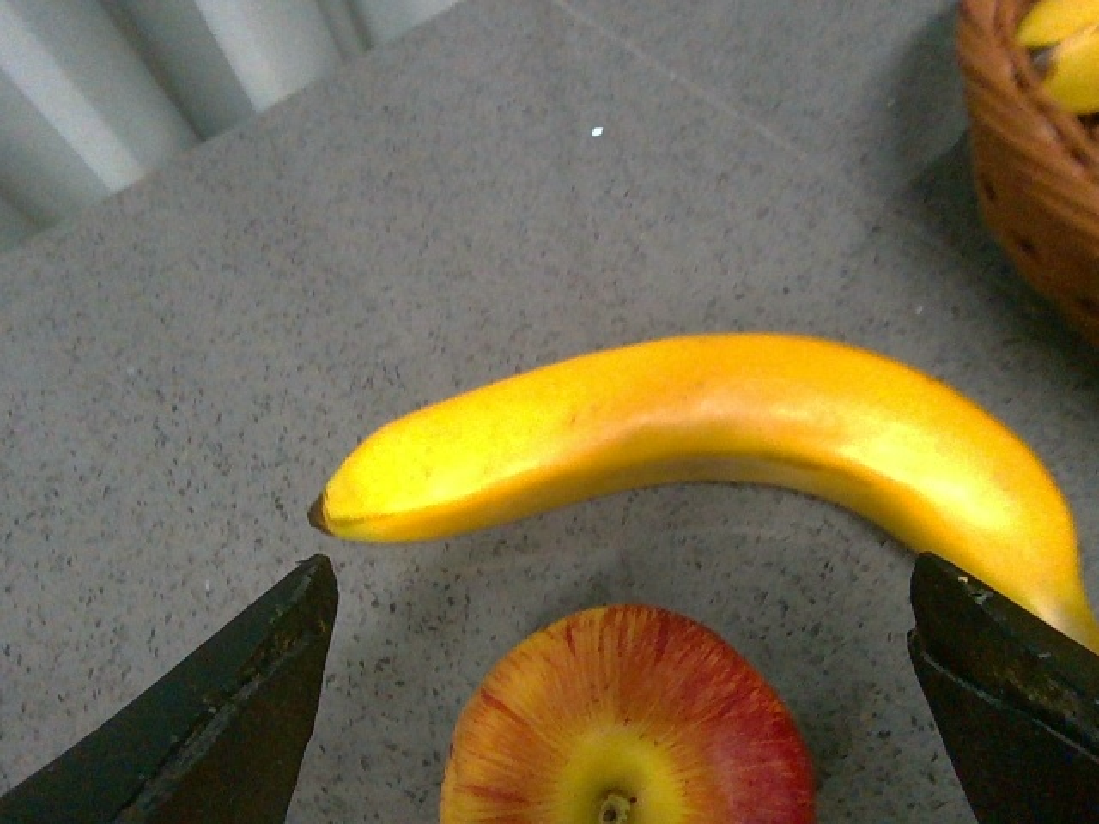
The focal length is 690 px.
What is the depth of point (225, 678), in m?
0.07
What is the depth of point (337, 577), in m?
0.20
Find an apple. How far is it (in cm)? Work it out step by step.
Position in the image: (627, 723)
Edge pixels: (462, 714), (790, 714)
Size in pixels = 790 - 462 = 328 px
Physical size ≈ 5.4 cm
Distance from the camera = focal length * physical size / size in pixels = 690 * 5.4 / 328 = 11.4 cm
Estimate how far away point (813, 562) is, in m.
0.18
